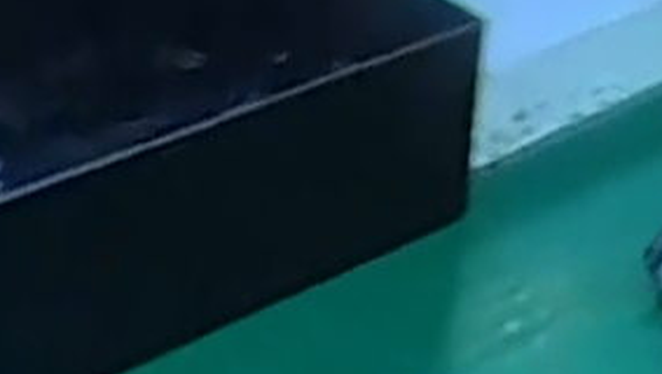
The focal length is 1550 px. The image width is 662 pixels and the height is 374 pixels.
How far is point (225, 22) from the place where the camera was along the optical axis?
26.14 inches

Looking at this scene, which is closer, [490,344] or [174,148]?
[174,148]

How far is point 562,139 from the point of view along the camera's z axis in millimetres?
663

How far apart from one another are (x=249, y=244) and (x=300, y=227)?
0.020 m

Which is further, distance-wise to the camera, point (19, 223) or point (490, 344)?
point (490, 344)

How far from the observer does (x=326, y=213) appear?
0.558m

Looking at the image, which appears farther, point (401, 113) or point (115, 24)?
point (115, 24)

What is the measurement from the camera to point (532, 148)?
656 mm

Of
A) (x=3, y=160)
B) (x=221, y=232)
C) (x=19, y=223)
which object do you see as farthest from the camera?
(x=3, y=160)

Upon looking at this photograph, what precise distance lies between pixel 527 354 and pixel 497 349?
11mm

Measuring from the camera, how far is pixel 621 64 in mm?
707

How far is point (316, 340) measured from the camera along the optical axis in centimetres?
54.9

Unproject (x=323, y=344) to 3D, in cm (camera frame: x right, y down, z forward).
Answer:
(-0.3, 5.6, 55.0)

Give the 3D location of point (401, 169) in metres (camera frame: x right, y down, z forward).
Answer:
(0.026, -0.006, 0.568)

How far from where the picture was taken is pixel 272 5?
0.658 metres

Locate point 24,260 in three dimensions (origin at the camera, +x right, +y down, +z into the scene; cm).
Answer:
(-9.6, 2.3, 48.5)

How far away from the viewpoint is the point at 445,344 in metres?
0.559

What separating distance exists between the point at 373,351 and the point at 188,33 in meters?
0.183

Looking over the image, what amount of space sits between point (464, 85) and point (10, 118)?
18.2 centimetres

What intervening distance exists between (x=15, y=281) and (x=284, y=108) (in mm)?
103

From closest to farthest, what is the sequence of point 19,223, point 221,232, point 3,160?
1. point 19,223
2. point 221,232
3. point 3,160

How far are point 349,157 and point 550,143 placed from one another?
14.5cm

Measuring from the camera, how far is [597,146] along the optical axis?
2.212ft
